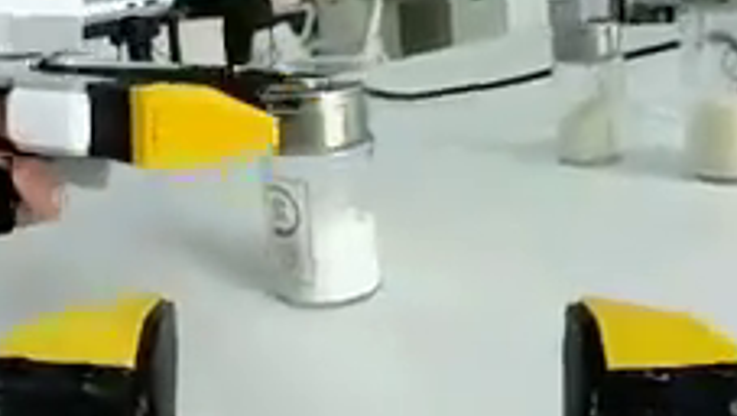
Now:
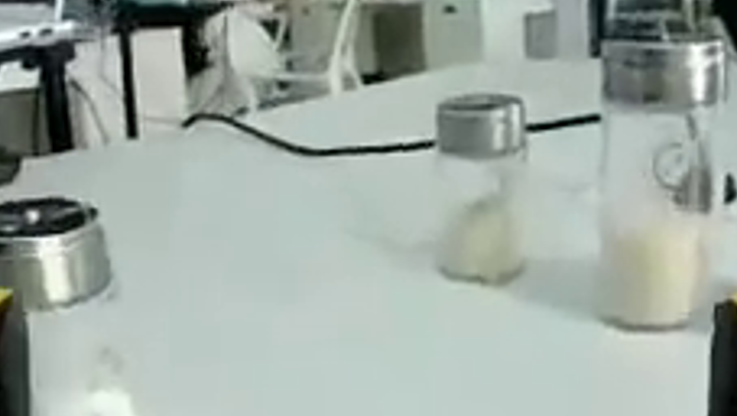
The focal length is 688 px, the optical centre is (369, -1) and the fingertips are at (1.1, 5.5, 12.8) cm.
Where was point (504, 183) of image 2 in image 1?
[608, 83]
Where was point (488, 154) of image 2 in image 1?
[595, 59]
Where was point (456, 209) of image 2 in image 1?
[569, 109]
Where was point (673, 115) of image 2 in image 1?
out of view
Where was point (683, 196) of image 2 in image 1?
out of view
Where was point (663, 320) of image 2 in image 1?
out of view
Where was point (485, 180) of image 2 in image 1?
[590, 87]
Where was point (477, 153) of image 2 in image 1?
[587, 59]
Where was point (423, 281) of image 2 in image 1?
[539, 169]
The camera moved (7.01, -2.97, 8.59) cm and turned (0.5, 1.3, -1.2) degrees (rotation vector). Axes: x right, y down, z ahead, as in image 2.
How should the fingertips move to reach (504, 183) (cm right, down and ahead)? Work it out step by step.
In image 1: (608, 83)
Lens distortion: small
Corrected for the turn = (608, 83) rotated by (-0.5, -1.3, 1.2) degrees = (589, 93)
Shift in y = 93 - 183 = -90 px
Pixels from centre = 93 - (-1) = 94 px
Depth = (focal length * move down - pixels from centre * move ahead) / shift = (688 * (-2.97) - 94 * 8.59) / (-90) = (-2043.36 - 807.46) / (-90) = -2850.82 / (-90) = 31.7 cm
Right of the camera ~ 6.5 cm
Down from the camera ~ 8.8 cm
From the fingertips = (right, down, depth) - fingertips = (6.5, 8.8, 31.7) - (1.1, 5.5, 12.8) = (5.4, 3.3, 18.9) cm
Would closing now pinch that exact spot? no
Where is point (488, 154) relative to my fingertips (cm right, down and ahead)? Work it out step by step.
In image 1: (595, 59)
Lens distortion: too large to triangulate
Estimated depth ~ 31.2 cm
Right of the camera ~ 5.6 cm
Down from the camera ~ 7.2 cm
From the fingertips = (right, down, depth) - fingertips = (5.6, 7.2, 31.2) - (1.1, 5.5, 12.8) = (4.5, 1.7, 18.4) cm
Would closing now pinch that exact spot? no
